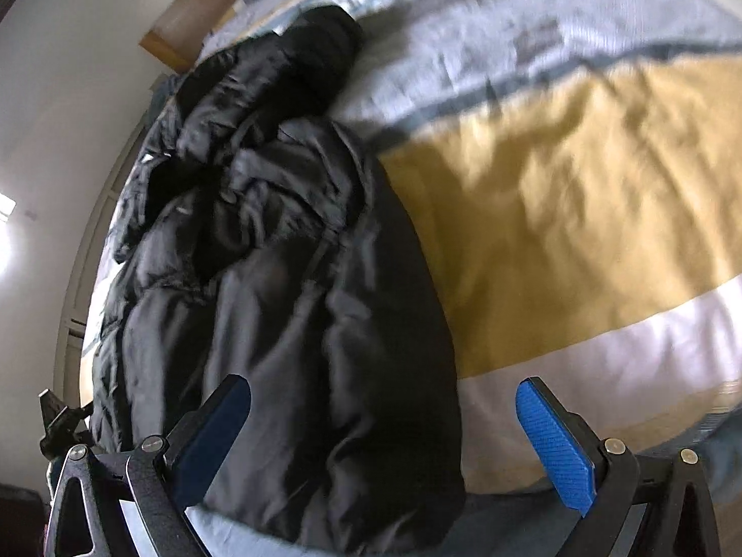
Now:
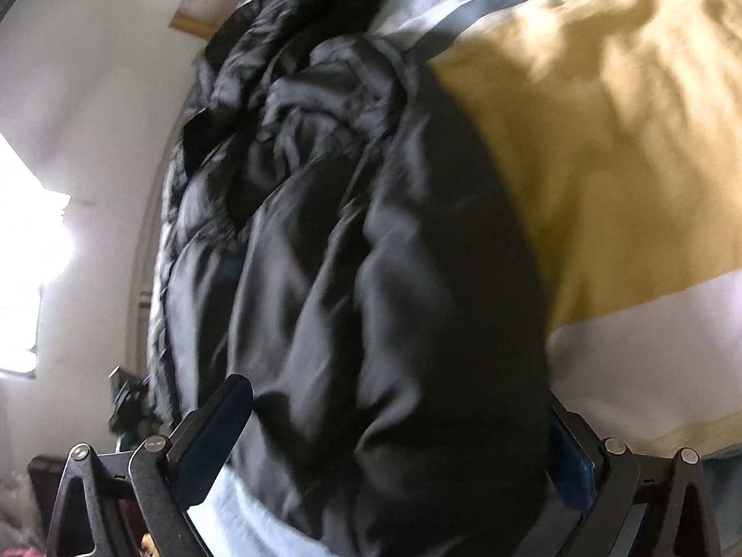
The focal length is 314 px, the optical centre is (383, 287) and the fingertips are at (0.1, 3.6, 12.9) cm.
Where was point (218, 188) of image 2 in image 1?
[187, 244]
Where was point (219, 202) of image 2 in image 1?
[187, 257]
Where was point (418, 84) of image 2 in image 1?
[375, 192]
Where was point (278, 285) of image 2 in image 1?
[249, 340]
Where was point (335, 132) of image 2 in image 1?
[301, 216]
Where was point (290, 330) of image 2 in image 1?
[263, 376]
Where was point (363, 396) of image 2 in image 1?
[333, 421]
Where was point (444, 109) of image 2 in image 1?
[392, 214]
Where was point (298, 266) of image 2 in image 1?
[265, 325]
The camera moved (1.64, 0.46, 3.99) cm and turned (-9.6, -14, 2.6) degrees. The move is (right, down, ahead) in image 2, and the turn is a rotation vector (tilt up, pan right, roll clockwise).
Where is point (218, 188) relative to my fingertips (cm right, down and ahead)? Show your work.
In image 1: (187, 244)
Lens distortion: too large to triangulate
Depth by eye ≈ 20.9 cm
Right of the camera ≈ -12.6 cm
Down from the camera ≈ -7.6 cm
Offset = (right, down, depth) − fingertips = (-12.6, -7.6, 20.9) − (0.1, 3.6, 12.9) = (-12.7, -11.2, 8.0) cm
Would closing now pinch that exact spot? no
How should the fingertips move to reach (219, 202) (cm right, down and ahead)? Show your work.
In image 1: (187, 257)
Lens distortion: too large to triangulate
Depth by eye ≈ 20.7 cm
Right of the camera ≈ -12.3 cm
Down from the camera ≈ -6.4 cm
Offset = (right, down, depth) − fingertips = (-12.3, -6.4, 20.7) − (0.1, 3.6, 12.9) = (-12.4, -10.0, 7.8) cm
Would closing now pinch that exact spot? no
